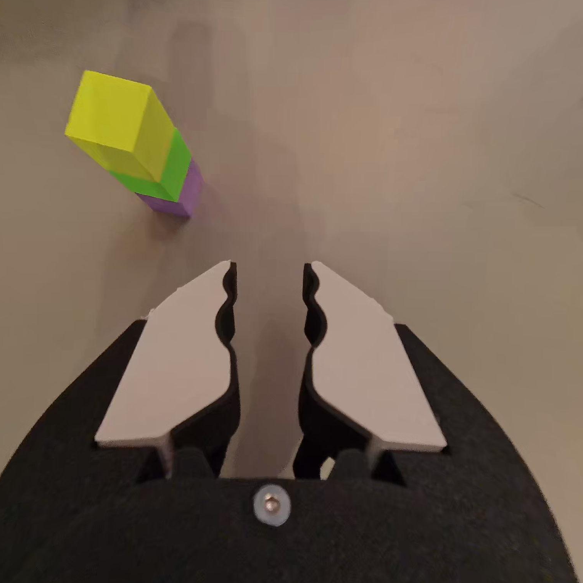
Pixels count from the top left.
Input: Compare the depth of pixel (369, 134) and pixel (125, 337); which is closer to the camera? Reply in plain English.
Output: In the comparison between pixel (369, 134) and pixel (125, 337), the closer to the camera is pixel (125, 337).
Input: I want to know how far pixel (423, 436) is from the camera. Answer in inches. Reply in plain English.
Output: Looking through the camera, pixel (423, 436) is about 2.6 in away.
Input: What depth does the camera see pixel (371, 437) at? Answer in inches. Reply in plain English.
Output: In camera coordinates, pixel (371, 437) has a depth of 2.5 in.
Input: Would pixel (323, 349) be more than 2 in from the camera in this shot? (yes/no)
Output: Yes.
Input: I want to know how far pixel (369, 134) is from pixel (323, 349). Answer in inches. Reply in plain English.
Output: The distance separating pixel (369, 134) and pixel (323, 349) is roughly 6.0 in.
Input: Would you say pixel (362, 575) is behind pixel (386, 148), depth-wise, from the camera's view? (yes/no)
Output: No.
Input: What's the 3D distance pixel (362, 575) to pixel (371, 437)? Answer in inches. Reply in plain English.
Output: A string stretched from pixel (362, 575) to pixel (371, 437) would measure 0.9 in.
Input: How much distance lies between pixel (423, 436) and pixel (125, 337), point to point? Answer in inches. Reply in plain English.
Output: Going straight from pixel (423, 436) to pixel (125, 337) covers 3.0 in.
